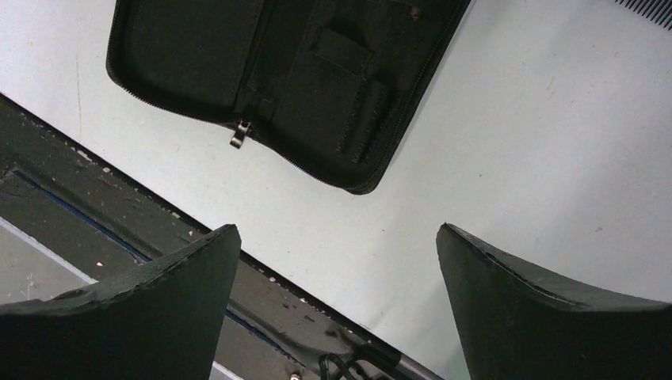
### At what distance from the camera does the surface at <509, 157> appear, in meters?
0.232 meters

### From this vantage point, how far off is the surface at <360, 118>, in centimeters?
22.9 centimeters

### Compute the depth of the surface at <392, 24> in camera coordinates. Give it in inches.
8.4 inches

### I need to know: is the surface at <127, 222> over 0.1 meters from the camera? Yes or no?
Yes

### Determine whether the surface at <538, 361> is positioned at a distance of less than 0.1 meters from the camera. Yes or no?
Yes

